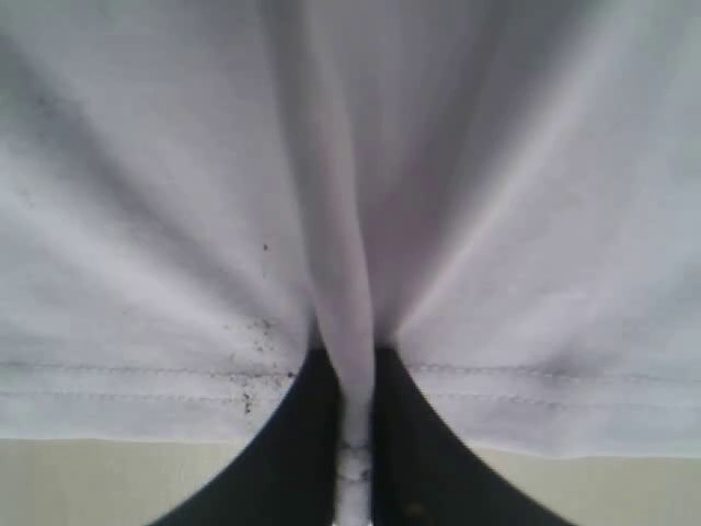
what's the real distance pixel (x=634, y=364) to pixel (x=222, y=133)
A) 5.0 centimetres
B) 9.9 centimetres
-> B) 9.9 centimetres
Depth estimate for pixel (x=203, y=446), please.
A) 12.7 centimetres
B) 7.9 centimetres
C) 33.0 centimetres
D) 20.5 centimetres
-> A) 12.7 centimetres
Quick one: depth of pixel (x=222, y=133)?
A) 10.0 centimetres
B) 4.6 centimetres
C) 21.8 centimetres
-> A) 10.0 centimetres
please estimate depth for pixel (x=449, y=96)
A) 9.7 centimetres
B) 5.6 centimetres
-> A) 9.7 centimetres
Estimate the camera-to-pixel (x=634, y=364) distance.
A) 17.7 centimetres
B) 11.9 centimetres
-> B) 11.9 centimetres
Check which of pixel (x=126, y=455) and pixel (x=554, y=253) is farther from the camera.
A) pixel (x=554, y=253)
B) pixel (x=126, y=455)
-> B) pixel (x=126, y=455)
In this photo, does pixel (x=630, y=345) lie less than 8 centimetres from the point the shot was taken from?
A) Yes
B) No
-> B) No
